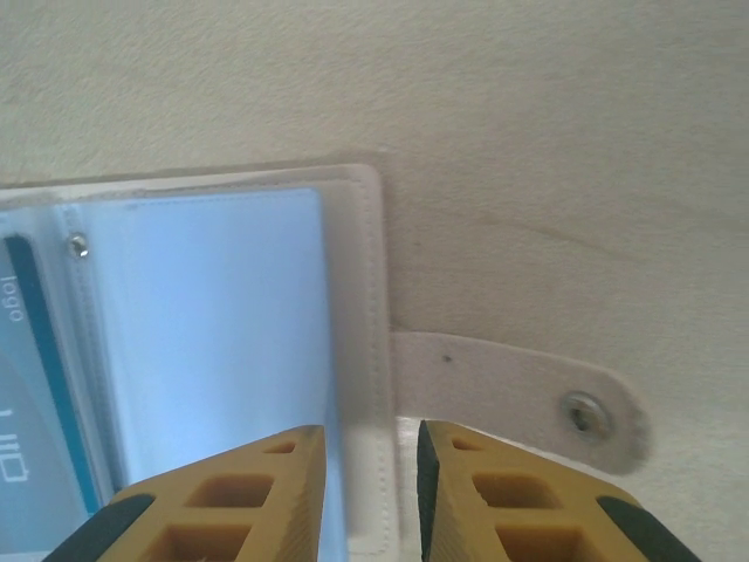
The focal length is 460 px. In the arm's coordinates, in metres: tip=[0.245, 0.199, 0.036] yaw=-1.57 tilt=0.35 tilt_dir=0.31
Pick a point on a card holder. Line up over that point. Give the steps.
Card holder: pixel (191, 316)
Spot straight below the gripper: (386, 397)
Gap right in the image ≈ -0.049 m
Gap up in the image ≈ 0.021 m
Image right, in the arm's axes = (cos(yaw), sin(yaw)) = (cos(-1.57), sin(-1.57)) = (0.001, -1.000)
Image up, in the arm's axes = (-sin(yaw), cos(yaw)) = (1.000, 0.001)
Move = gap right · image right + gap up · image up = -0.049 · (0.001, -1.000) + 0.021 · (1.000, 0.001) = (0.021, 0.049) m
Target = tip + move = (0.245, 0.199) + (0.021, 0.049) = (0.266, 0.248) m
Distance to move = √(0.021² + 0.049²) = 0.053 m
Lined up already (within 0.02 m)? 0.053 ≥ 0.02, so no
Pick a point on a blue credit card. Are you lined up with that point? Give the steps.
Blue credit card: pixel (48, 491)
Spot straight below the gripper: (386, 397)
Gap right in the image ≈ -0.093 m
Gap up in the image ≈ -0.029 m
Image right, in the arm's axes = (cos(yaw), sin(yaw)) = (cos(-1.57), sin(-1.57)) = (0.001, -1.000)
Image up, in the arm's axes = (-sin(yaw), cos(yaw)) = (1.000, 0.001)
Move = gap right · image right + gap up · image up = -0.093 · (0.001, -1.000) + (-0.029) · (1.000, 0.001) = (-0.029, 0.093) m
Target = tip + move = (0.245, 0.199) + (-0.029, 0.093) = (0.216, 0.292) m
Distance to move = √((-0.029)² + 0.093²) = 0.097 m
Lined up (within 0.02 m)? 0.097 ≥ 0.02, so no
